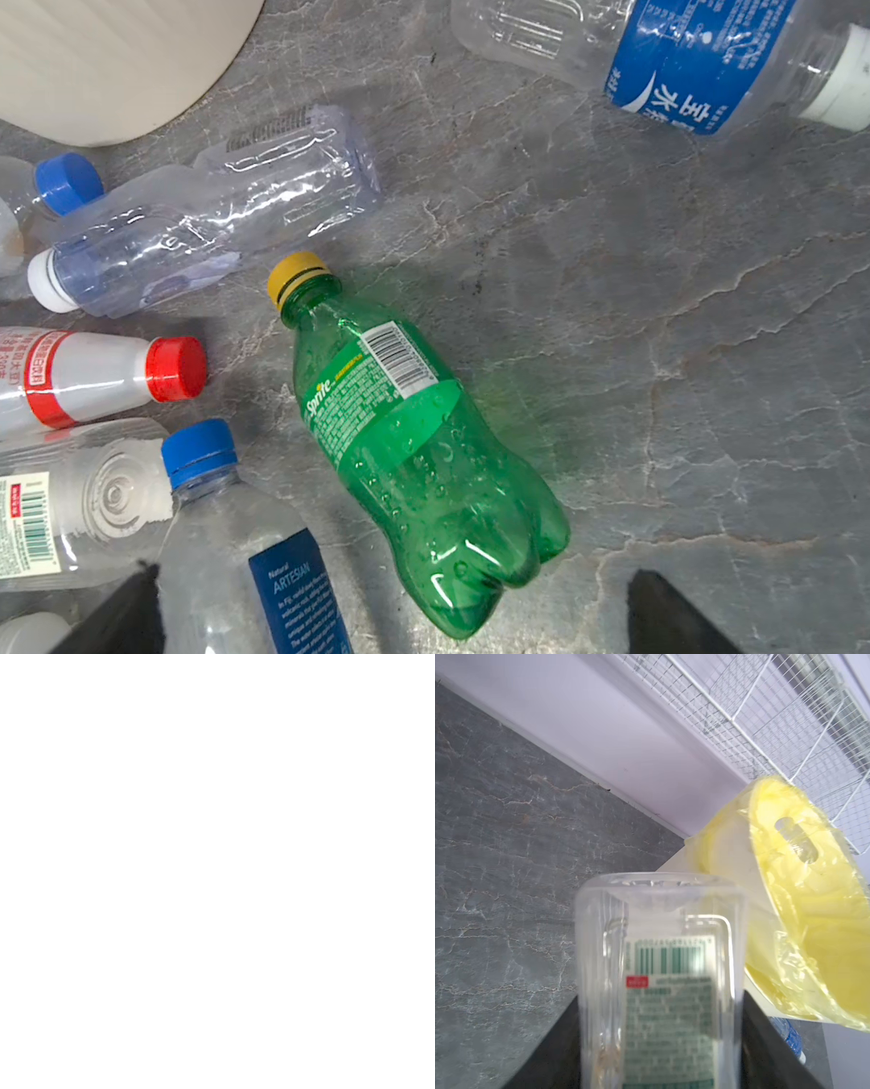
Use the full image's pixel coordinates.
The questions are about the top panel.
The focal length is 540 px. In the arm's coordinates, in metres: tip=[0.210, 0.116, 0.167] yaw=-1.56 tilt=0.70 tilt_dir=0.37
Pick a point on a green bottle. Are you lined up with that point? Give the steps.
Green bottle: pixel (414, 448)
Where the gripper would land if lowered straight down: (467, 506)
Offset right in the image ≈ -0.019 m
Offset up in the image ≈ 0.018 m
Image right, in the arm's axes = (cos(yaw), sin(yaw)) = (cos(-1.56), sin(-1.56)) = (0.011, -1.000)
Image up, in the arm's axes = (-sin(yaw), cos(yaw)) = (1.000, 0.011)
Move = offset right × image right + offset up × image up = -0.019 × (0.011, -1.000) + 0.018 × (1.000, 0.011) = (0.018, 0.019) m
New position = tip + move = (0.210, 0.116) + (0.018, 0.019) = (0.228, 0.135) m
Distance to move = √(0.018² + 0.019²) = 0.026 m
Lined up (within 0.02 m)? 0.026 ≥ 0.02, so no
